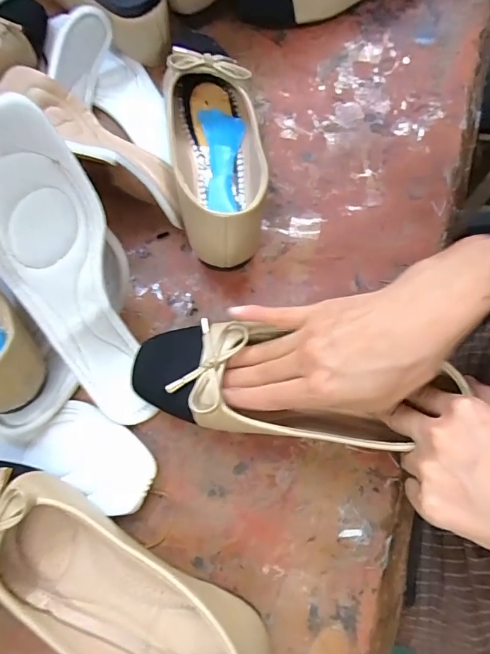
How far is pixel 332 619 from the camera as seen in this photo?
292 millimetres

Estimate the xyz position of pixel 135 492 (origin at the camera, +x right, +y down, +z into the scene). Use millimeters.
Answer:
(-79, 119, 307)

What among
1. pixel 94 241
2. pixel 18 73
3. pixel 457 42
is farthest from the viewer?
pixel 457 42

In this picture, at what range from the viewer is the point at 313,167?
1.342ft

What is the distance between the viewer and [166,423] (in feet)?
1.10

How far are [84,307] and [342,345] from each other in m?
0.18

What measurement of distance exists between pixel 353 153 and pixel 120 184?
8.89 inches

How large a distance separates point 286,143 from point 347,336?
0.24 meters

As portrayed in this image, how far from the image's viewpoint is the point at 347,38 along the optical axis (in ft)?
1.50

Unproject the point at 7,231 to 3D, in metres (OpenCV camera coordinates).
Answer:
(-0.155, -0.062, 0.279)

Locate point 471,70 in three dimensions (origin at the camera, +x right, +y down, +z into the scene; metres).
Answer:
(0.234, -0.264, 0.441)

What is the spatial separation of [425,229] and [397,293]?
0.508 feet

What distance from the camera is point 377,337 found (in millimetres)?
257

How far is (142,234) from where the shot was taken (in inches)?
15.14

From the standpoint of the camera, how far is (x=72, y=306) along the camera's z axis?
0.31 meters

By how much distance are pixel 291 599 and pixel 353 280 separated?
0.25 metres

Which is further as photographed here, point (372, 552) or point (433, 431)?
point (372, 552)

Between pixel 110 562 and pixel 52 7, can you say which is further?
pixel 52 7

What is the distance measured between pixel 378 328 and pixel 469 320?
0.166 ft

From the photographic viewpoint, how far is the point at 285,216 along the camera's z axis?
39.3 cm

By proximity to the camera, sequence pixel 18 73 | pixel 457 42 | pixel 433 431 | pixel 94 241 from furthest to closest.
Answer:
1. pixel 457 42
2. pixel 18 73
3. pixel 94 241
4. pixel 433 431

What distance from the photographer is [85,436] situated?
33.2cm
